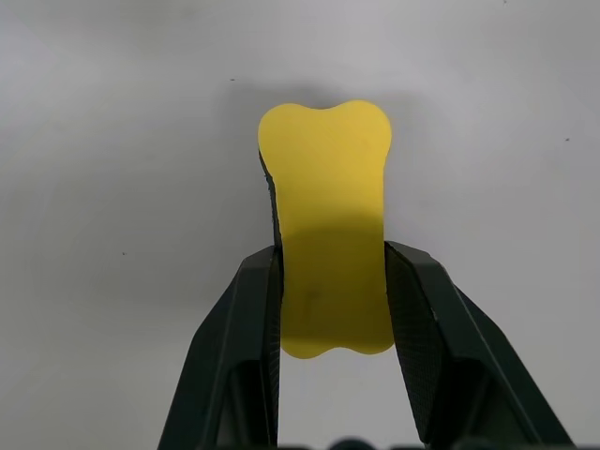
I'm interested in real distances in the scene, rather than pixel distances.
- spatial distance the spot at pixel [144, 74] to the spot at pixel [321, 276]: 9.1 cm.
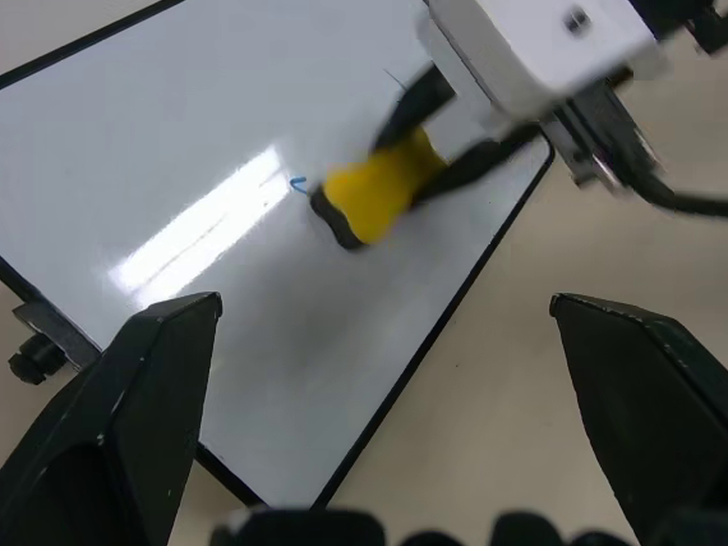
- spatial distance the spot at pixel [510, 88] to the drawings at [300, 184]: 11.3 cm.
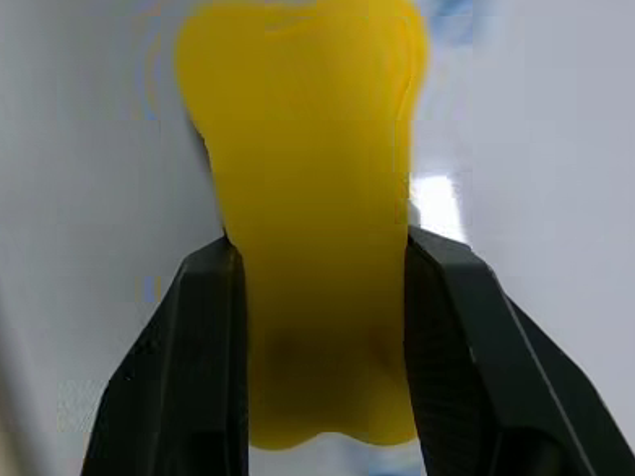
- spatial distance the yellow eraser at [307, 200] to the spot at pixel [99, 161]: 4.6 cm.
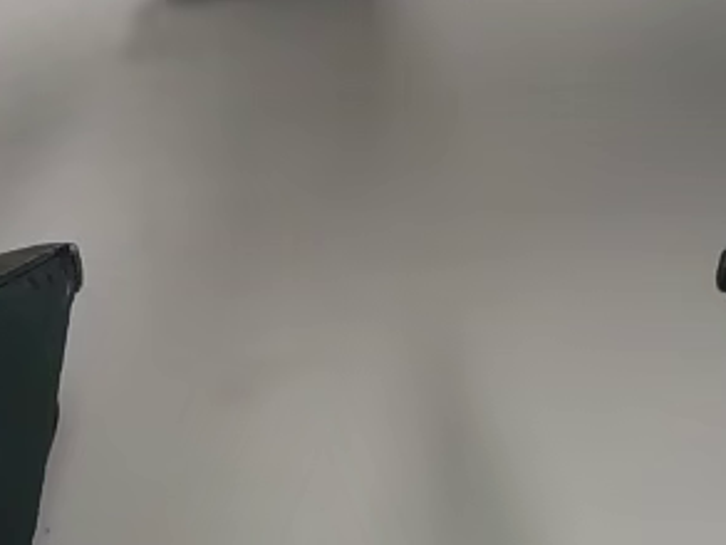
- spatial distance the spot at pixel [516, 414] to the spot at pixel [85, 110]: 18.3 cm.
